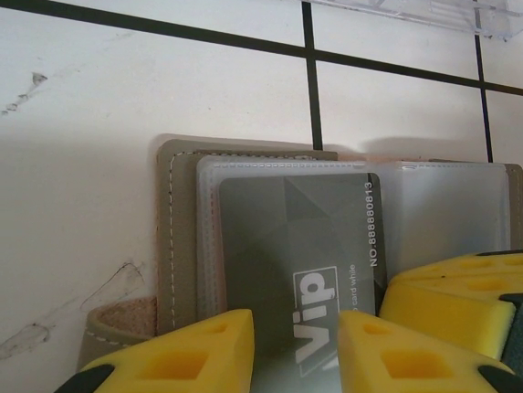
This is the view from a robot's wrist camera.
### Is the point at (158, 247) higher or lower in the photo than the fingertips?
higher

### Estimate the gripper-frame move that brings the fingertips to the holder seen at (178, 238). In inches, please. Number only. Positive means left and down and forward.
(+1.2, -0.7, +0.5)

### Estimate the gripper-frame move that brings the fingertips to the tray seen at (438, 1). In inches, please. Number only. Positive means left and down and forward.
(-2.6, -3.1, +4.6)

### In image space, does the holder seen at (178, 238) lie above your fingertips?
yes

